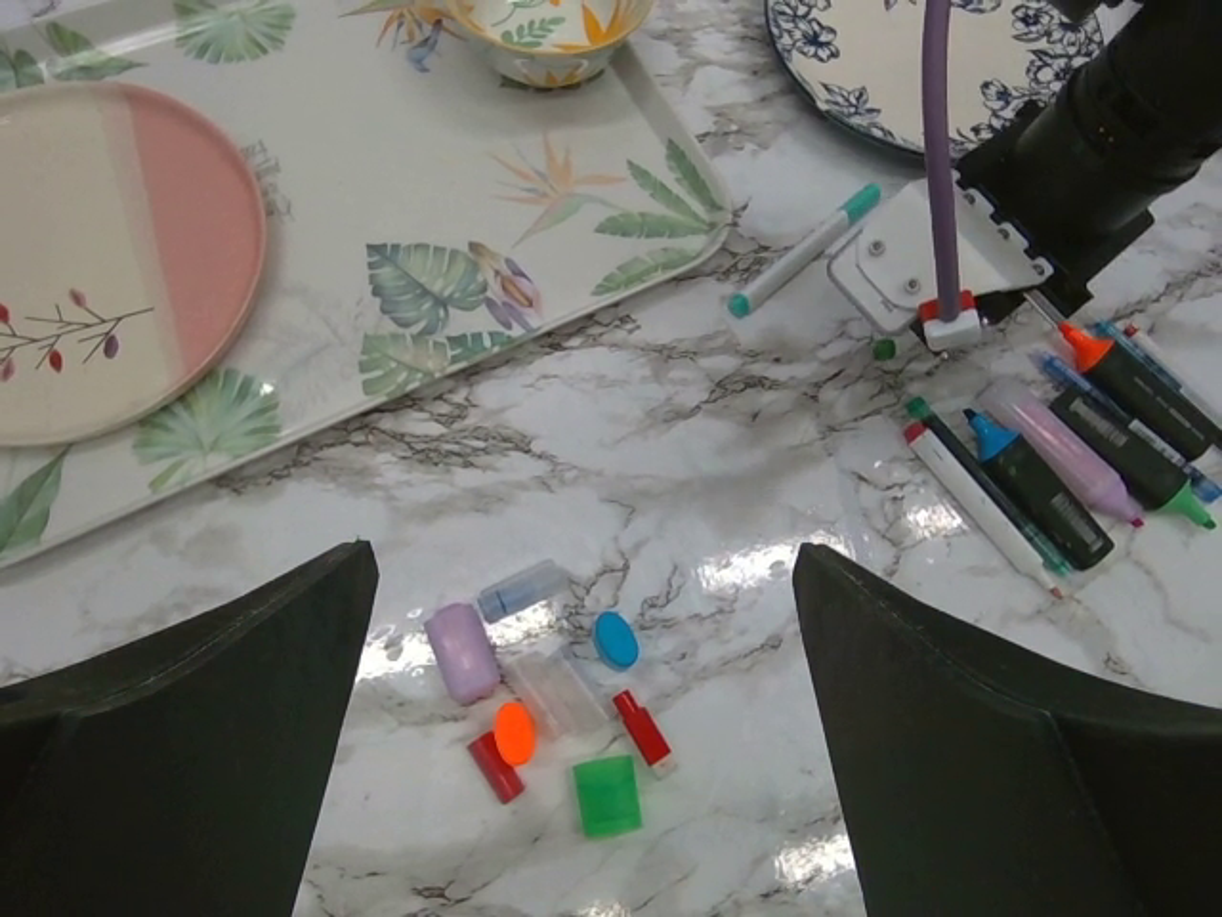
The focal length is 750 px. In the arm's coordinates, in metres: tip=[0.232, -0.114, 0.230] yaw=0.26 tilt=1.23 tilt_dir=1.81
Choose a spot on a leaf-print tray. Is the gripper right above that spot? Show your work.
Leaf-print tray: at (461, 211)
Spot straight below the gripper: (572, 666)
Offset right in the picture ≈ -0.067 m
Offset up in the picture ≈ 0.246 m
Picture right, in the arm's axes = (cos(yaw), sin(yaw)) = (cos(0.26), sin(0.26)) = (0.966, 0.257)
Picture up, in the arm's axes = (-sin(yaw), cos(yaw)) = (-0.257, 0.966)
Move = offset right × picture right + offset up × picture up = -0.067 × (0.966, 0.257) + 0.246 × (-0.257, 0.966) = (-0.128, 0.220) m
Goal = tip + move = (0.232, -0.114) + (-0.128, 0.220) = (0.104, 0.106) m
Distance to move = √((-0.128)² + 0.220²) = 0.255 m
Lined up (within 0.02 m)? 0.255 ≥ 0.02, so no
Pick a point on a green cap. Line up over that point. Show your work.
Green cap: at (608, 801)
Spot straight below the gripper: (572, 666)
Offset right in the picture ≈ 0.017 m
Offset up in the picture ≈ -0.058 m
Picture right, in the arm's axes = (cos(yaw), sin(yaw)) = (cos(0.26), sin(0.26)) = (0.966, 0.257)
Picture up, in the arm's axes = (-sin(yaw), cos(yaw)) = (-0.257, 0.966)
Move = offset right × picture right + offset up × picture up = 0.017 × (0.966, 0.257) + (-0.058) × (-0.257, 0.966) = (0.031, -0.052) m
Goal = tip + move = (0.232, -0.114) + (0.031, -0.052) = (0.263, -0.166) m
Distance to move = √(0.031² + (-0.052)²) = 0.061 m
Lined up before moving (within 0.02 m)? 0.061 ≥ 0.02, so no
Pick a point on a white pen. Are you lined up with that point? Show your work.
White pen: at (1007, 539)
Spot straight below the gripper: (572, 666)
Offset right in the picture ≈ 0.218 m
Offset up in the picture ≈ 0.062 m
Picture right, in the arm's axes = (cos(yaw), sin(yaw)) = (cos(0.26), sin(0.26)) = (0.966, 0.257)
Picture up, in the arm's axes = (-sin(yaw), cos(yaw)) = (-0.257, 0.966)
Move = offset right × picture right + offset up × picture up = 0.218 × (0.966, 0.257) + 0.062 × (-0.257, 0.966) = (0.195, 0.116) m
Goal = tip + move = (0.232, -0.114) + (0.195, 0.116) = (0.427, 0.002) m
Distance to move = √(0.195² + 0.116²) = 0.227 m
Lined up (within 0.02 m)? 0.227 ≥ 0.02, so no
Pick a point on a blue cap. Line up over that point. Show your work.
Blue cap: at (995, 438)
Spot straight below the gripper: (572, 666)
Offset right in the picture ≈ 0.217 m
Offset up in the picture ≈ 0.114 m
Picture right, in the arm's axes = (cos(yaw), sin(yaw)) = (cos(0.26), sin(0.26)) = (0.966, 0.257)
Picture up, in the arm's axes = (-sin(yaw), cos(yaw)) = (-0.257, 0.966)
Move = offset right × picture right + offset up × picture up = 0.217 × (0.966, 0.257) + 0.114 × (-0.257, 0.966) = (0.180, 0.166) m
Goal = tip + move = (0.232, -0.114) + (0.180, 0.166) = (0.412, 0.052) m
Distance to move = √(0.180² + 0.166²) = 0.245 m
Lined up before moving (within 0.02 m)? 0.245 ≥ 0.02, so no
